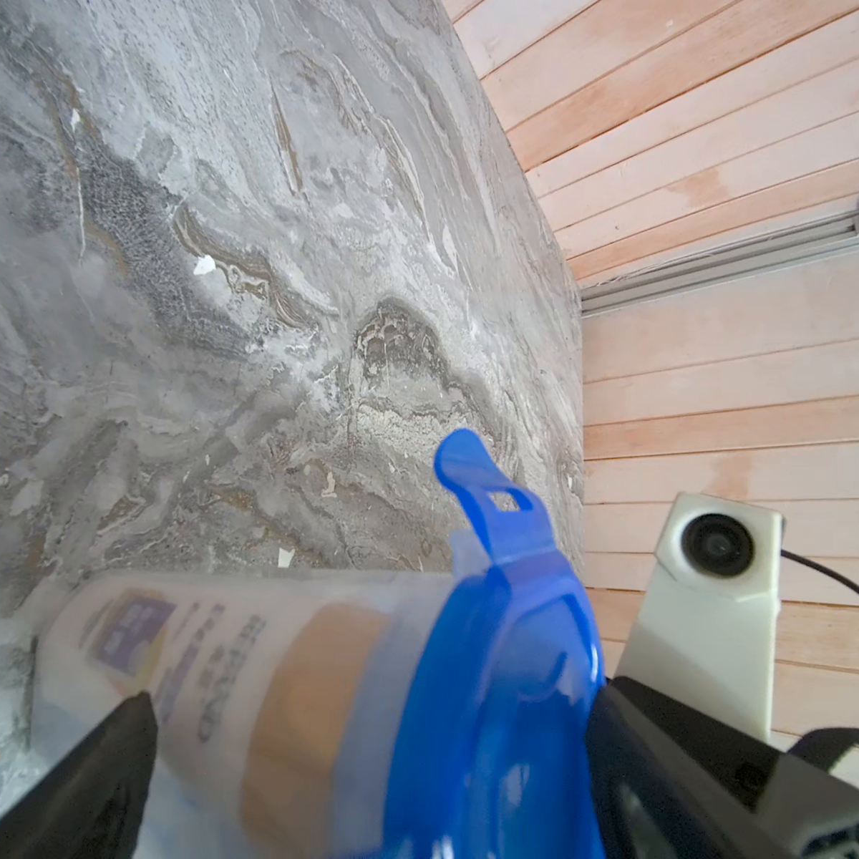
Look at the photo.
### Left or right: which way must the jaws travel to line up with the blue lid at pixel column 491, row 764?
Right, I think.

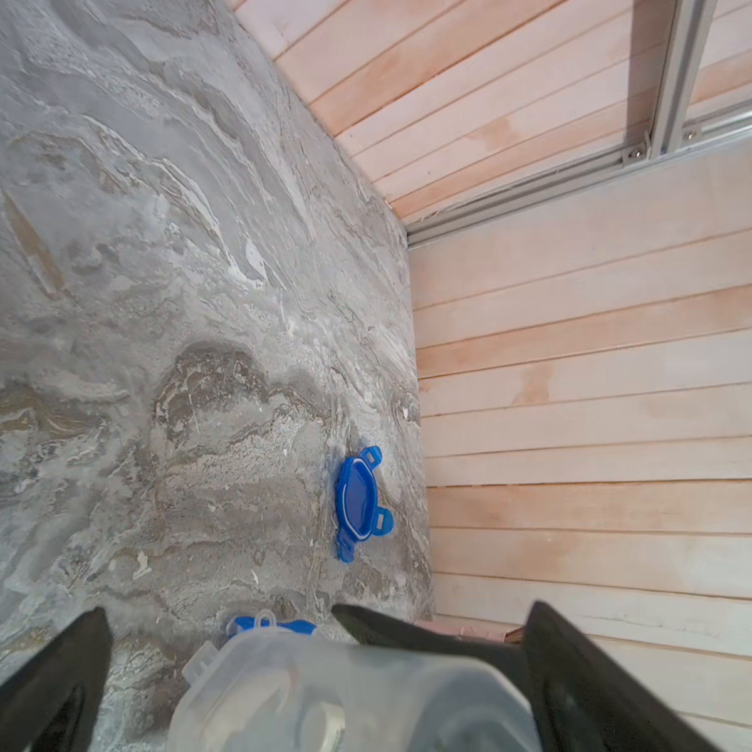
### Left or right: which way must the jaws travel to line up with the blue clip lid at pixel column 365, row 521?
Right, I think.

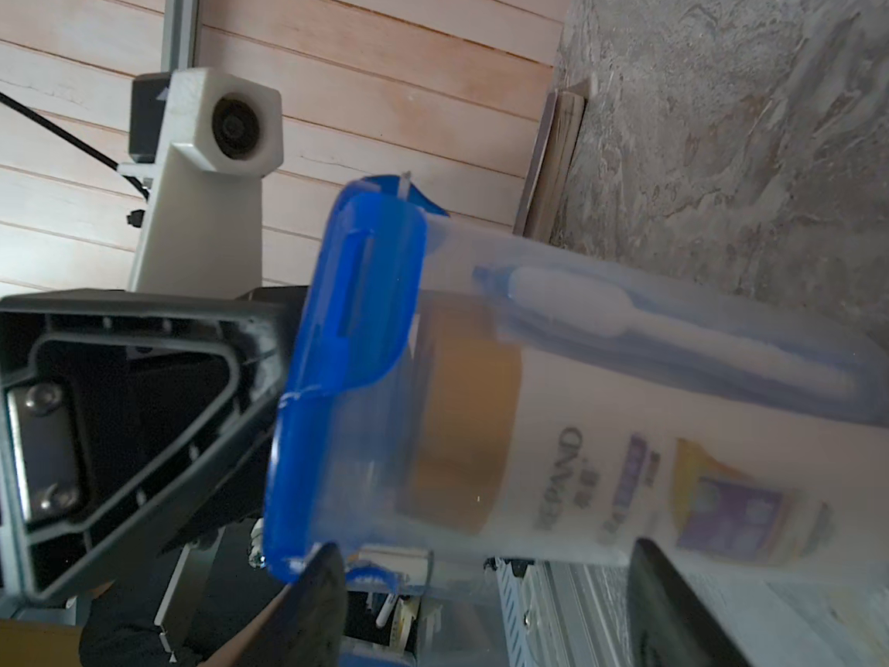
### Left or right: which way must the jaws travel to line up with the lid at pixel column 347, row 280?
Left, I think.

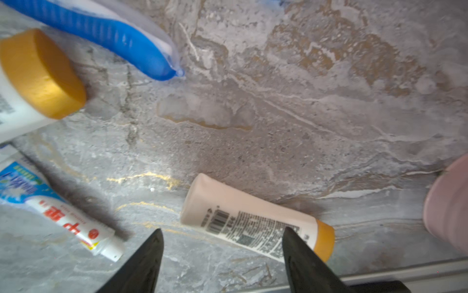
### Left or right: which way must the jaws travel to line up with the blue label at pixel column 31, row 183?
Left, I think.

